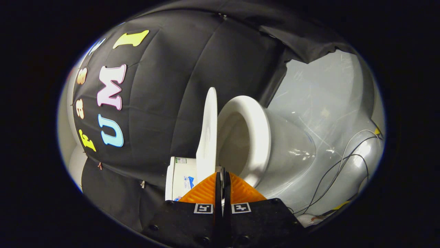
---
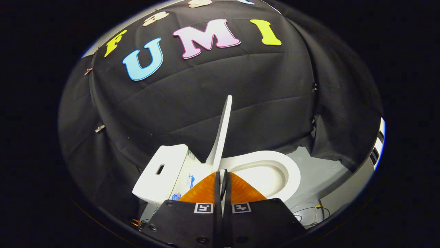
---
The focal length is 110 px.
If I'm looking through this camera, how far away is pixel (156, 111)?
Around 66.8 centimetres.
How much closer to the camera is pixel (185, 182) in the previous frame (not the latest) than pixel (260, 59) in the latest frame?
8.9 centimetres.
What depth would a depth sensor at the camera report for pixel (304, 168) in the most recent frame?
Around 69.7 centimetres.
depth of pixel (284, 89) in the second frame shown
Around 66.2 centimetres.
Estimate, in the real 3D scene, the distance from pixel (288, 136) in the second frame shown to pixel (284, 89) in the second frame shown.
Around 47.4 centimetres.
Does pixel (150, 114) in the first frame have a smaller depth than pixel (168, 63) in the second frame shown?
No.
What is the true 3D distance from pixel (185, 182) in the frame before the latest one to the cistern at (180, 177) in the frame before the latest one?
Around 3.3 centimetres.
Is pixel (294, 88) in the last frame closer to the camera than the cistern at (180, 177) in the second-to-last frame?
No.
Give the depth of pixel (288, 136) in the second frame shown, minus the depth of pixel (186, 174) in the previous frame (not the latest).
37.8 centimetres.
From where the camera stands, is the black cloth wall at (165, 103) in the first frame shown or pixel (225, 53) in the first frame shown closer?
Pixel (225, 53) in the first frame shown.
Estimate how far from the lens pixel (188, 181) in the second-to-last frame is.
Around 47.2 centimetres.
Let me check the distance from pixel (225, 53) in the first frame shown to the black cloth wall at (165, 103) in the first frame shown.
Around 51.6 centimetres.
